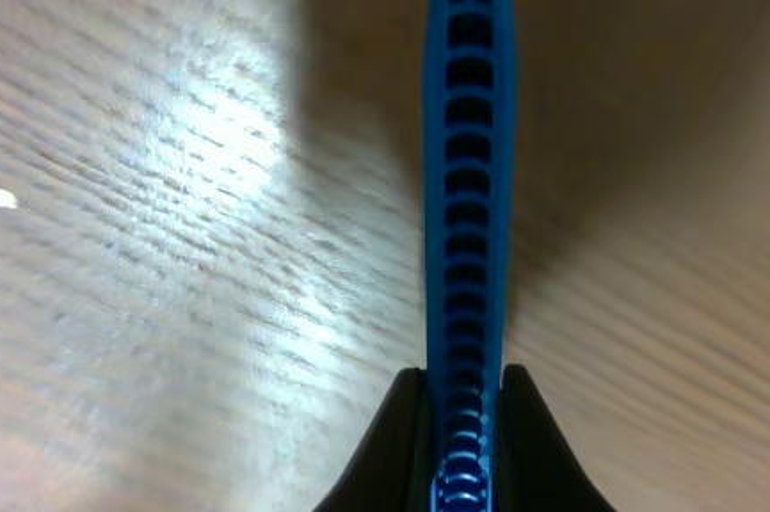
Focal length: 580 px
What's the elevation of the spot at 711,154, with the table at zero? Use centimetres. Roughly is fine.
0
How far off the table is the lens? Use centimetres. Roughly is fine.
9
